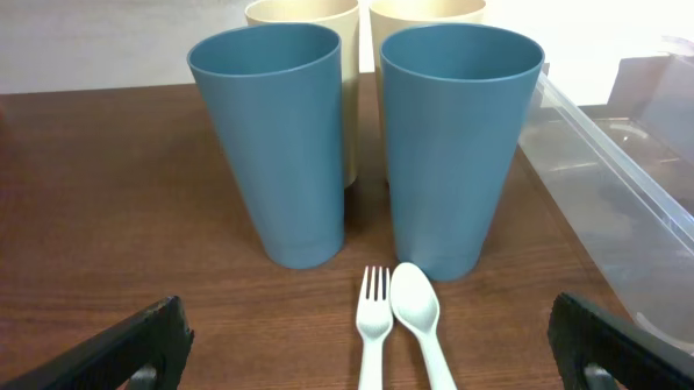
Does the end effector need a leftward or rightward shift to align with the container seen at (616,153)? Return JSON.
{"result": "right"}

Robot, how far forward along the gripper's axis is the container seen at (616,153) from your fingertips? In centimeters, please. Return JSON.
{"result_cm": 14.8}

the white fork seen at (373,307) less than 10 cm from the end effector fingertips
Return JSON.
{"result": false}

